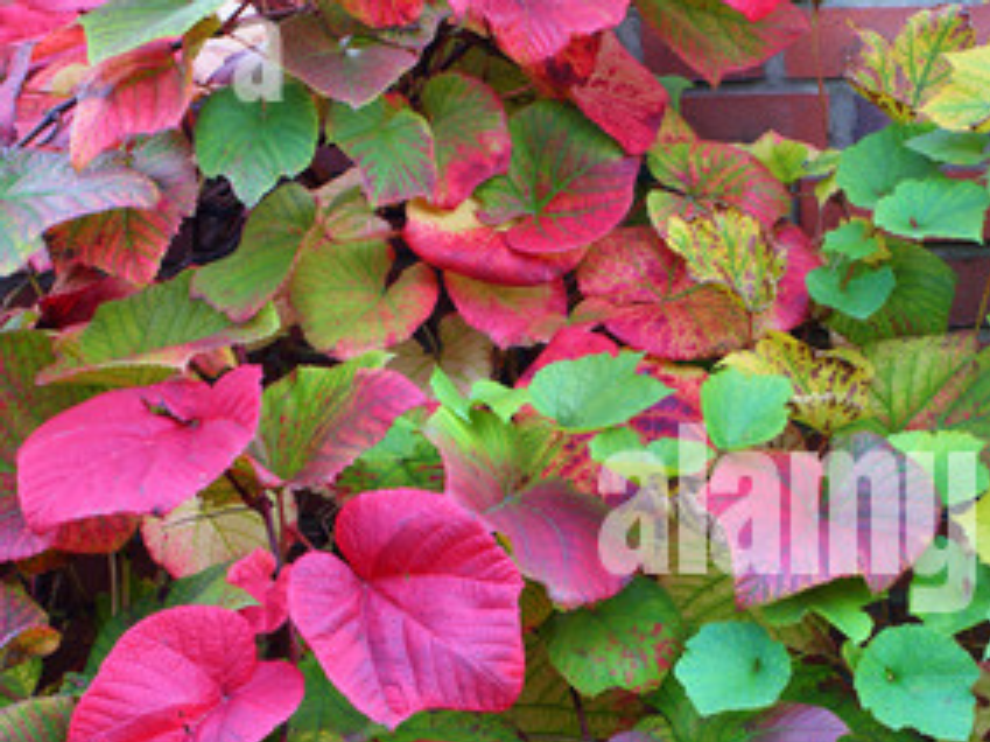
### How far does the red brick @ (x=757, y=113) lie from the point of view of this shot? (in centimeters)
206 cm.

